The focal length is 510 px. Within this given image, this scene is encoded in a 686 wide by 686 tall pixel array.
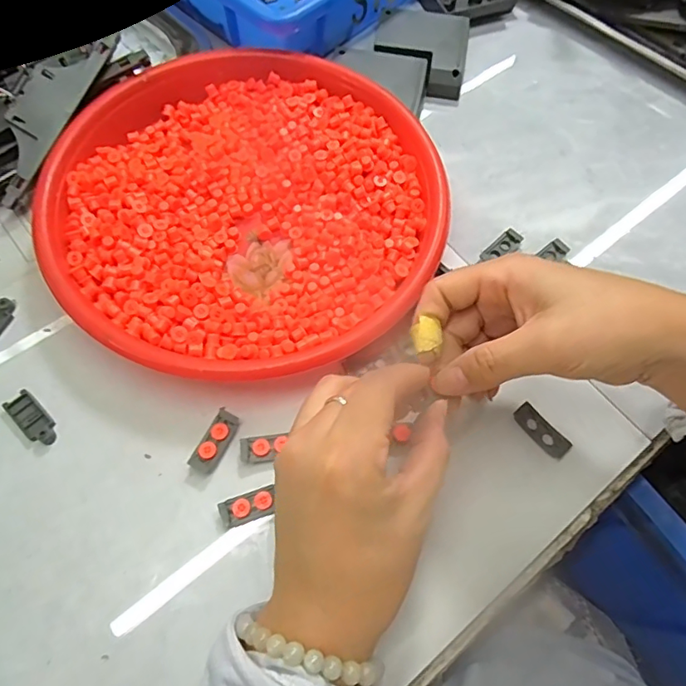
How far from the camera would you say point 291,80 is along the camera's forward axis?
1.266 feet

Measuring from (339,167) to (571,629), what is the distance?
0.400 m

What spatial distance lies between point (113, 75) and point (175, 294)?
6.94 inches

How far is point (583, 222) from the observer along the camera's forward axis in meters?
0.363

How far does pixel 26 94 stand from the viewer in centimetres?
33.7

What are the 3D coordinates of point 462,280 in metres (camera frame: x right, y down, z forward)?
(0.057, -0.030, 0.244)

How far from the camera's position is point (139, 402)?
0.984 ft

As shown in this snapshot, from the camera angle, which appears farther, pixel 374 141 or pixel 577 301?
pixel 374 141

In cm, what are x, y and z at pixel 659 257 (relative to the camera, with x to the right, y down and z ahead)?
(22.2, -6.0, 36.1)

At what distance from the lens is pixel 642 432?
1.002 feet

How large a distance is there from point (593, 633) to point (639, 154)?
0.378 metres

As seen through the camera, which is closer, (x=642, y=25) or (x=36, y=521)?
(x=36, y=521)

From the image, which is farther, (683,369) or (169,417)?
(169,417)

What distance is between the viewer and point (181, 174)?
35.2cm

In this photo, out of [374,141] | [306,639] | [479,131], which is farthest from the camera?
[479,131]

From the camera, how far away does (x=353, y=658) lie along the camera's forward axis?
0.189m

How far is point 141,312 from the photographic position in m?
0.299

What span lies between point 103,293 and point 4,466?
0.356ft

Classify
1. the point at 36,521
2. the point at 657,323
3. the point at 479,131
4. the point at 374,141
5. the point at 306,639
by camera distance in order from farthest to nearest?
the point at 479,131
the point at 374,141
the point at 36,521
the point at 657,323
the point at 306,639

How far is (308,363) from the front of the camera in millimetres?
278

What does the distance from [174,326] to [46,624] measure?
0.161m

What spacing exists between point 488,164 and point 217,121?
0.674 feet

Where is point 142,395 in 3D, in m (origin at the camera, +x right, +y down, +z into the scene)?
(-0.117, 0.031, 0.301)
